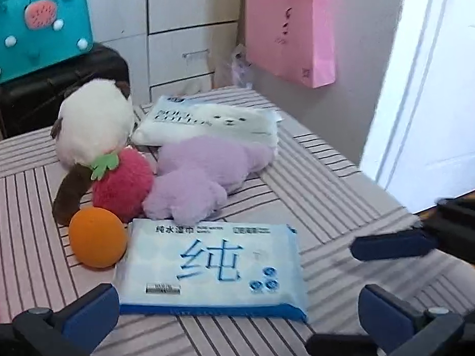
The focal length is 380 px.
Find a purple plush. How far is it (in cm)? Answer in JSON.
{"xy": [200, 171], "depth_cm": 28.9}
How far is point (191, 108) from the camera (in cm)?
39.6
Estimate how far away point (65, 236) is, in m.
0.27
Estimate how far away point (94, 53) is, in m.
0.89
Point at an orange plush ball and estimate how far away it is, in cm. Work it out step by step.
Pixel: (98, 237)
Endpoints: (97, 207), (97, 269)
Size in the image = 269 - 207 = 62 px
Actual size ~ 4.1 cm
Depth = focal length * actual size / size in the image = 380 * 4.1 / 62 = 25.1 cm
